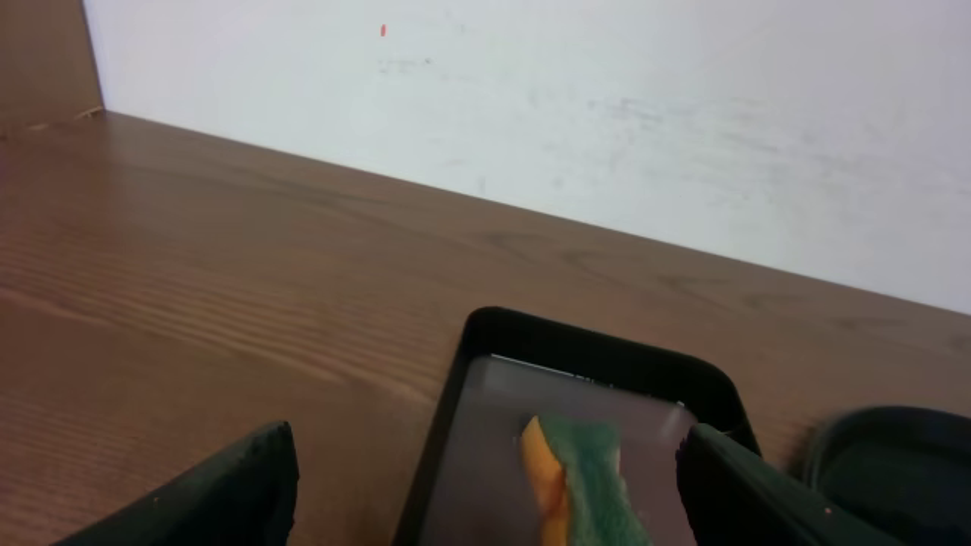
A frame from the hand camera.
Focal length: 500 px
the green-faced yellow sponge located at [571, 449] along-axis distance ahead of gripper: 130 mm
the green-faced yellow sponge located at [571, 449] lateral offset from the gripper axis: right by 46 mm
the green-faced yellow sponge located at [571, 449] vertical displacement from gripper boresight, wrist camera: down by 135 mm
